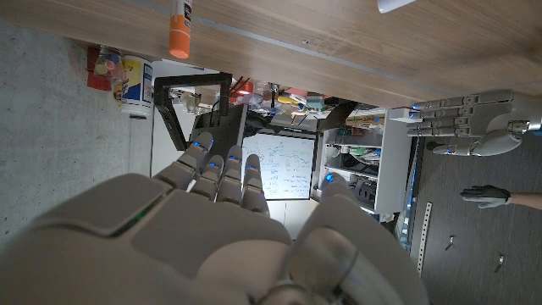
<question>Locate an orange-capped glue stick and estimate the distance from the camera (centimetres).</question>
<answer>(179, 26), 26.0cm</answer>
<question>Depth to point (83, 113), please. Tell me briefly.</question>
<answer>It's about 77.9cm away.</answer>
